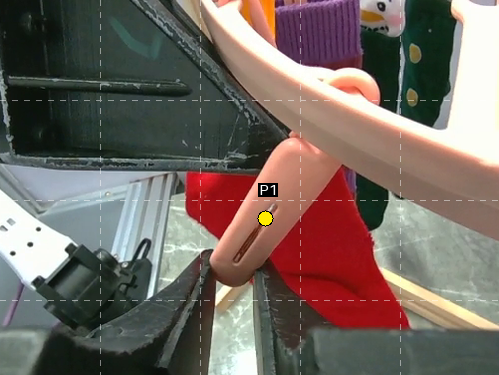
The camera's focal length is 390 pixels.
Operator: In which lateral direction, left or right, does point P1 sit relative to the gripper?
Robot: Right
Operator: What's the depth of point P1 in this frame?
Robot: About 11.2 cm
